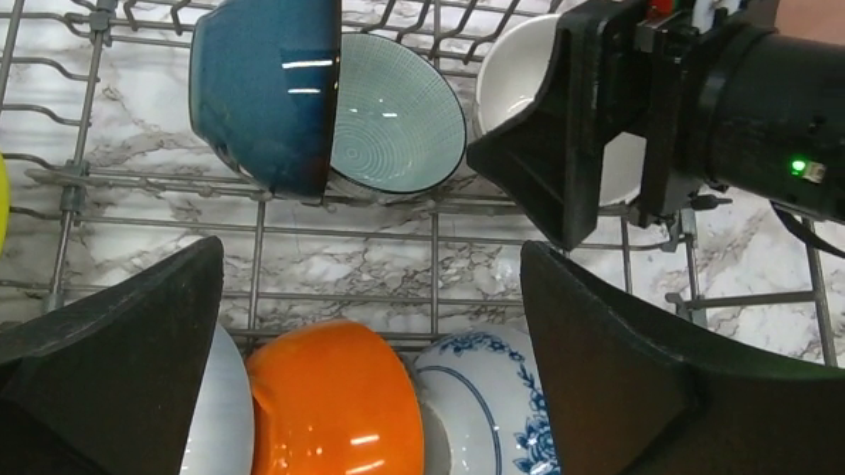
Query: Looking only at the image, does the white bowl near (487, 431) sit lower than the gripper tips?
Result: Yep.
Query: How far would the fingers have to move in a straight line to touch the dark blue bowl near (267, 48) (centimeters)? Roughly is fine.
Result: Something like 13 centimeters.
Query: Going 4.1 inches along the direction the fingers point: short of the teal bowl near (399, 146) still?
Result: yep
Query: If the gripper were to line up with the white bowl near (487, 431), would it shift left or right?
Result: It's right for the white bowl near (487, 431).
